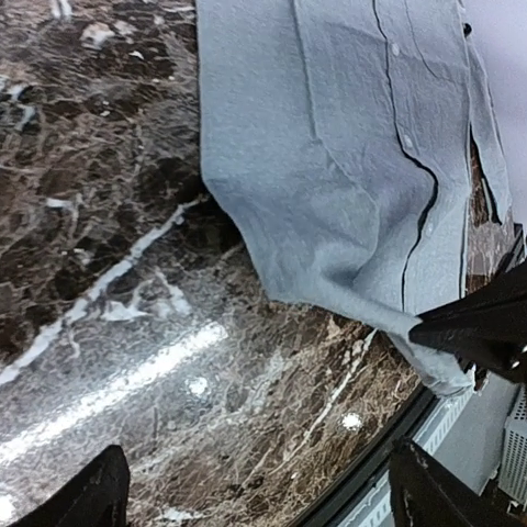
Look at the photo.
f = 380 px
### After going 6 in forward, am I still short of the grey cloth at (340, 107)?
Yes.

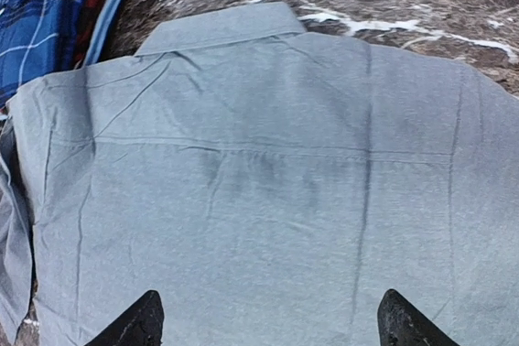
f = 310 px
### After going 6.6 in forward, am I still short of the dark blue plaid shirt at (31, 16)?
Yes.

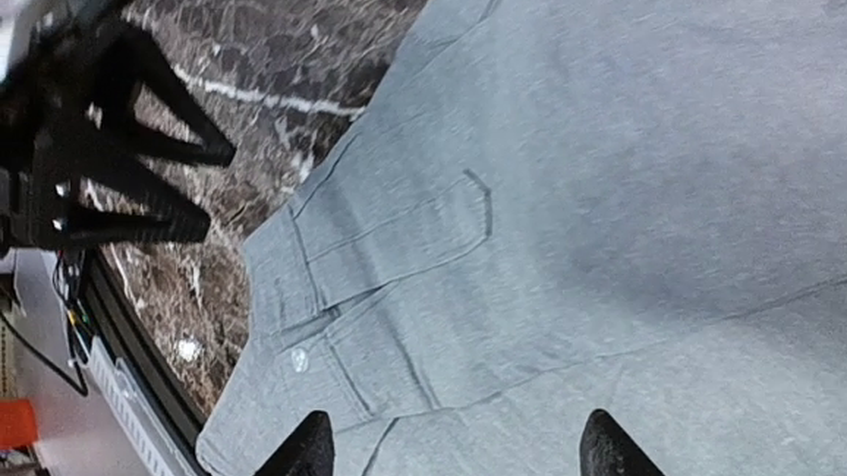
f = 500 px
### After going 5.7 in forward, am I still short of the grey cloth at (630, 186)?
No.

